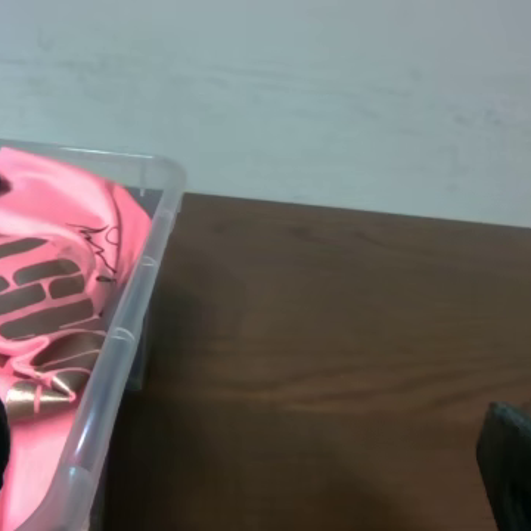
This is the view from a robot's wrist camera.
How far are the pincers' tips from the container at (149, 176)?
~26.1 centimetres
